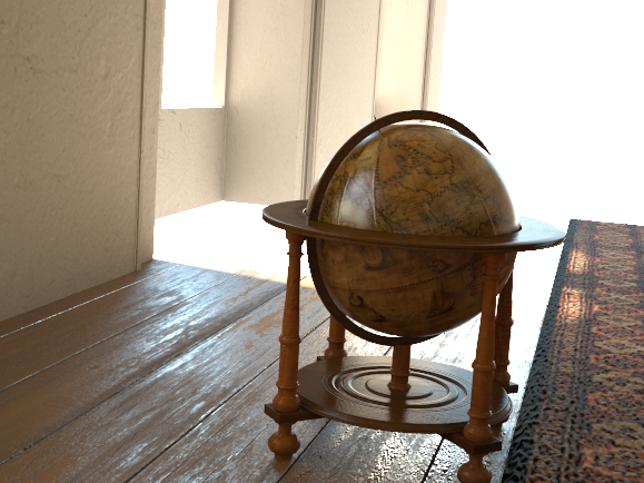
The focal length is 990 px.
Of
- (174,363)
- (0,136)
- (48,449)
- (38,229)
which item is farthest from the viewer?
(38,229)

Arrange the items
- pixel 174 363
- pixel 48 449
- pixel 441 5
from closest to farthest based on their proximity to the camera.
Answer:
pixel 48 449, pixel 174 363, pixel 441 5

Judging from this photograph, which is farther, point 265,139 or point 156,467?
point 265,139

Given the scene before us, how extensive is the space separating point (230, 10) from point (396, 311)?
8.34 meters

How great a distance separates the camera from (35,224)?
20.1ft

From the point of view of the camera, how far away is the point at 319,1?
461 inches

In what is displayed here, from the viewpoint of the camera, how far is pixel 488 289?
12.3 ft

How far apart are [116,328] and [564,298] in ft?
11.2

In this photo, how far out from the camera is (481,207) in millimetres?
3841

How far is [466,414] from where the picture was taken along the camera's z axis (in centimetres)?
402

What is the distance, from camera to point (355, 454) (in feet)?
13.6

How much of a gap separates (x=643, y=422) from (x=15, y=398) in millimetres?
2946

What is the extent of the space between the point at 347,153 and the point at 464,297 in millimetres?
743

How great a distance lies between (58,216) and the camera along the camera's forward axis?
638 cm

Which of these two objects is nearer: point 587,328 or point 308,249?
point 308,249

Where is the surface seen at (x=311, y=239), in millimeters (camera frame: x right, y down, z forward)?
(-40, -8, 3975)

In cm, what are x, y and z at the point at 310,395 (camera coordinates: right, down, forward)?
(-5, 64, 413)

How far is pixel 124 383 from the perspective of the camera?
192 inches

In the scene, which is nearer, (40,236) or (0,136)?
(0,136)

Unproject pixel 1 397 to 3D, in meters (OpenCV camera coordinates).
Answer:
(-1.48, 0.72, 4.56)

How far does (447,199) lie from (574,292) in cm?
419

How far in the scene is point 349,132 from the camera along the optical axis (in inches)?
537

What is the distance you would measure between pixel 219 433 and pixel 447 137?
1609 mm
